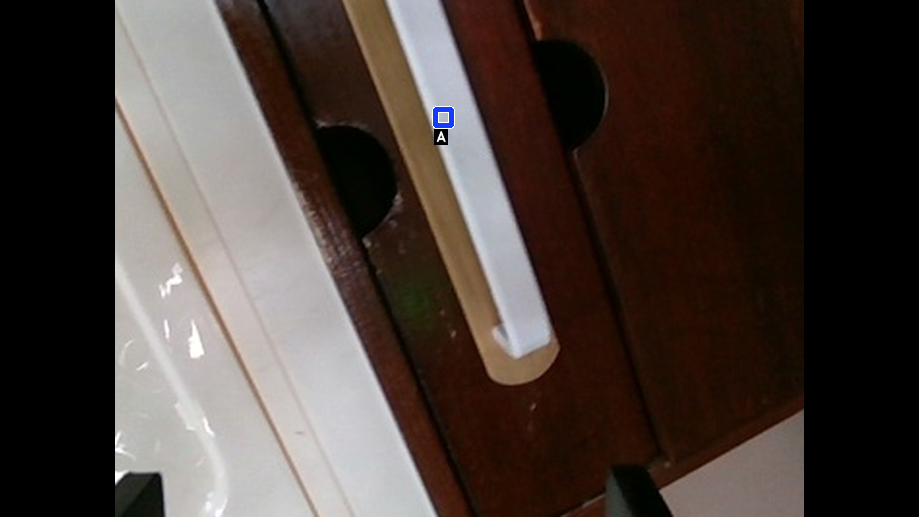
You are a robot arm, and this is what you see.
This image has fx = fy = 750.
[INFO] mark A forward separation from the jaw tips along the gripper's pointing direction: 0.076 m
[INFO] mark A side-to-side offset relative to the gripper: right by 0.014 m
